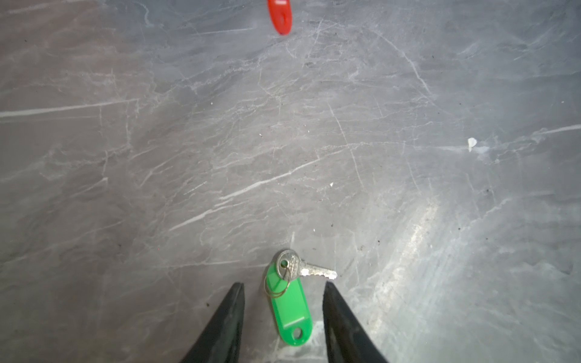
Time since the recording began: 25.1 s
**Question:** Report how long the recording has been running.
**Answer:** The recording has been running for 25.1 s.

**Question:** Can you tell if the grey marble table at pixel (220, 141) is closer to the camera than the spot at (268, 321)? Reply YES or NO.
**Answer:** NO

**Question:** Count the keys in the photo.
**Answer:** One key

**Question:** In this picture, how far from the camera is the green tag at pixel (290, 309)? Give it in inches.
**Answer:** 5.3

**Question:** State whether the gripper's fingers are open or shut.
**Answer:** Open

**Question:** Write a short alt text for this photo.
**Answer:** Key with green tag on marbled surface

**Question:** Is the gap between the camera and the spot at (494, 314) smaller than 3 in? Reply YES or NO.
**Answer:** NO

**Question:** Can you tell me which is farther away, the spot at (264, 308) or the spot at (360, 60)?
**Answer:** spot at (360, 60)

